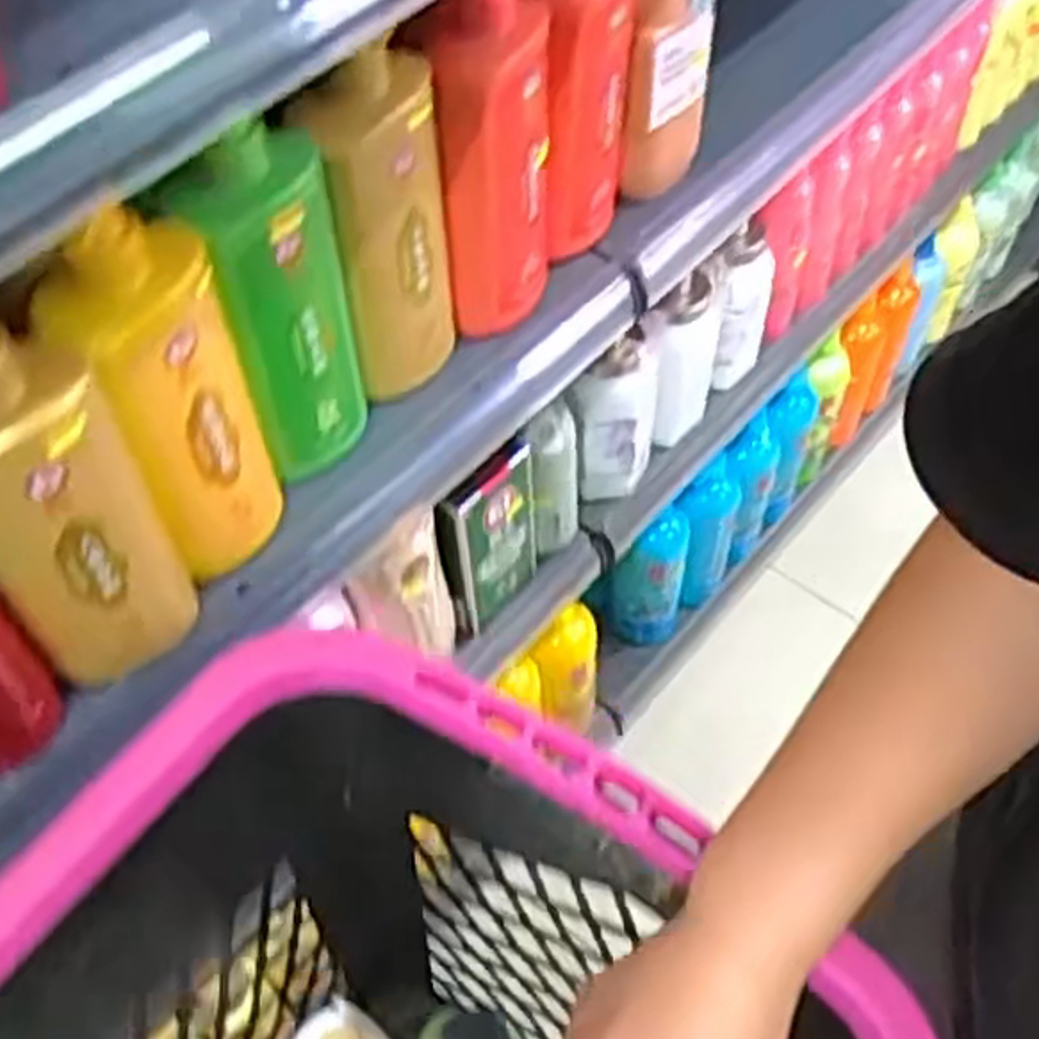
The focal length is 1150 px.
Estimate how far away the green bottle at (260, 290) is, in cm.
63.6
